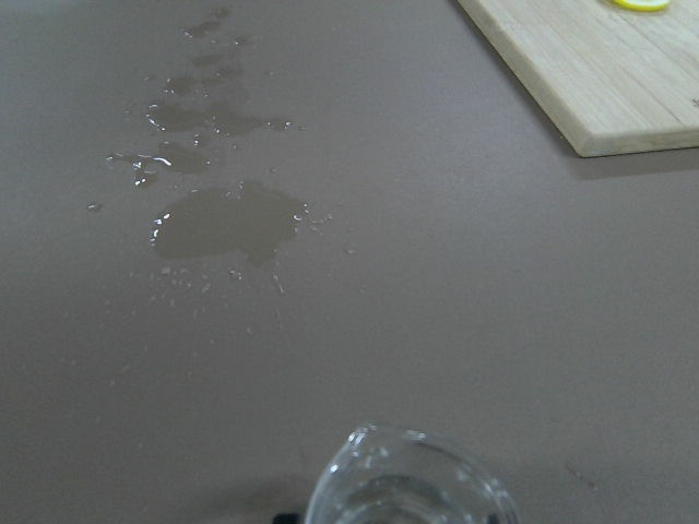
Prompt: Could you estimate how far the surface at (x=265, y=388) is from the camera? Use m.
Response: 0.202 m

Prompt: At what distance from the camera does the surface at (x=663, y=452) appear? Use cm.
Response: 19.0 cm

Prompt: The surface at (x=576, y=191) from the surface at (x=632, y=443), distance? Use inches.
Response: 5.8 in

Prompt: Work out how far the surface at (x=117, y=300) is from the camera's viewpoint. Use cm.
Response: 22.8 cm

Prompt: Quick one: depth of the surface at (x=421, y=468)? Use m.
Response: 0.176 m

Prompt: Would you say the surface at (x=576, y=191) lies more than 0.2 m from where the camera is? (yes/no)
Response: Yes

